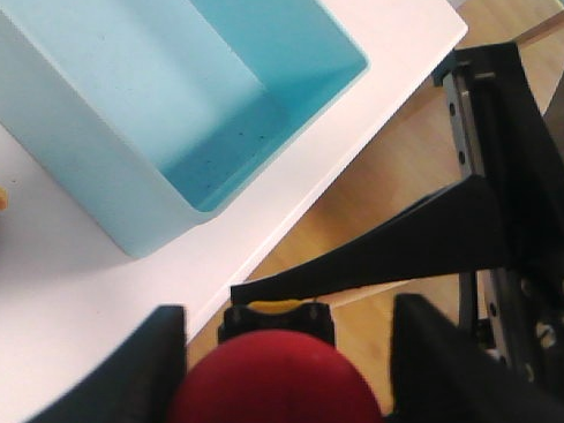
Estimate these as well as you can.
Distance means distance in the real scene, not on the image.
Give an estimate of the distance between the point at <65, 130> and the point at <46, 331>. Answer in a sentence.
The real-world distance between the point at <65, 130> and the point at <46, 331> is approximately 11.9 cm.
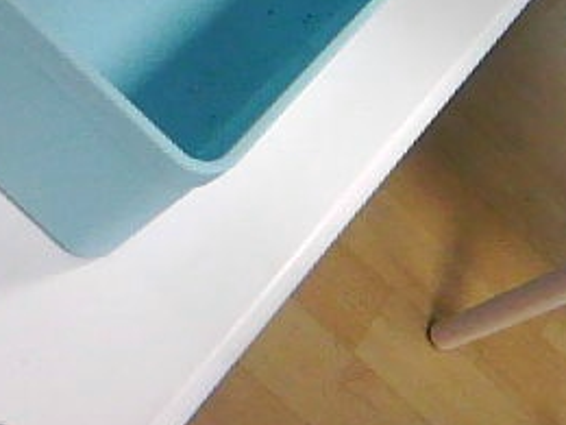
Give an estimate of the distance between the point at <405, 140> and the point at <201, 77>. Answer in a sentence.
The real-world distance between the point at <405, 140> and the point at <201, 77> is approximately 10.7 cm.
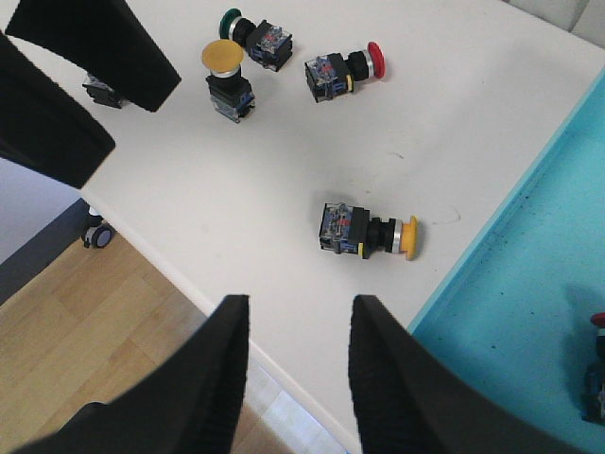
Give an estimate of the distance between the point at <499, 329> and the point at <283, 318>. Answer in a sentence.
The real-world distance between the point at <499, 329> and the point at <283, 318> is approximately 17.3 cm.
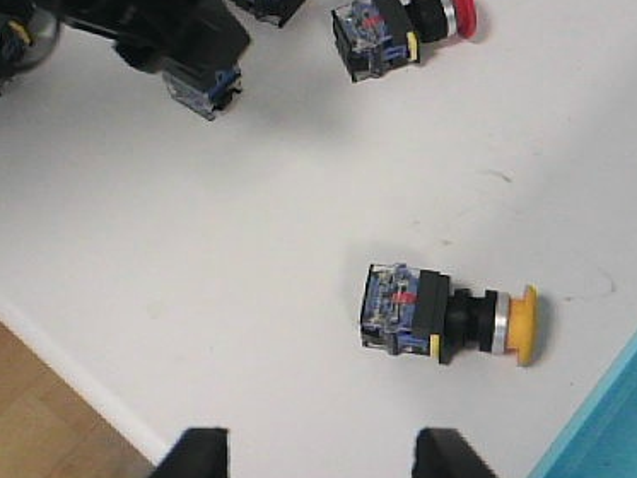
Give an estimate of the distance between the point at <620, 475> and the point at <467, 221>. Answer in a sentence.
The real-world distance between the point at <620, 475> and the point at <467, 221> is approximately 15.0 cm.
